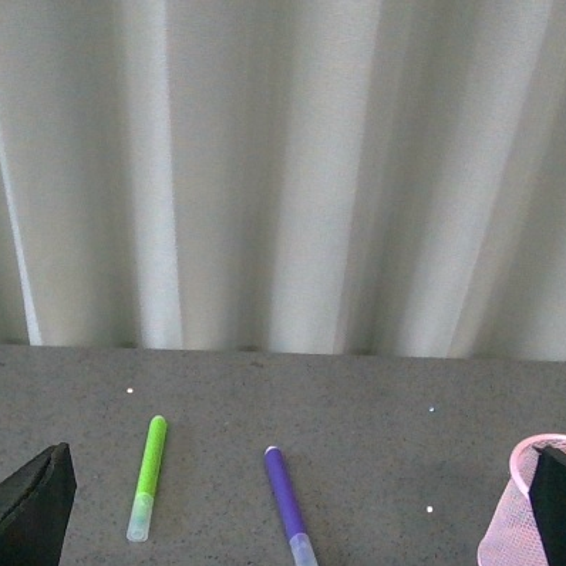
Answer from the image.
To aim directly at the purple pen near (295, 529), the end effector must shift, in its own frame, down.
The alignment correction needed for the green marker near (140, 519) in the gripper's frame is 9.0 cm to the left and 26.3 cm down.
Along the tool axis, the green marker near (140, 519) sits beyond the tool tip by 23.6 cm.
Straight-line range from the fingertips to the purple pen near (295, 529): 35.2 cm.
